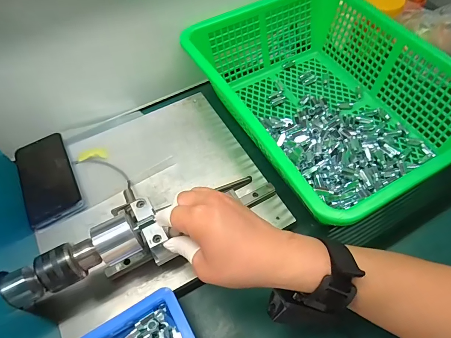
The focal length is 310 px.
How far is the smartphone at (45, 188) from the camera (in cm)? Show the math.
Edges: (32, 143), (58, 220)
Physical span across the line of sight ≈ 11.6 cm
Span in the image = √((58 − 32)² + (220 − 143)²) = 81 px
Depth = focal length × physical span ÷ span in the image = 310 × 11.6 ÷ 81 = 44.4 cm
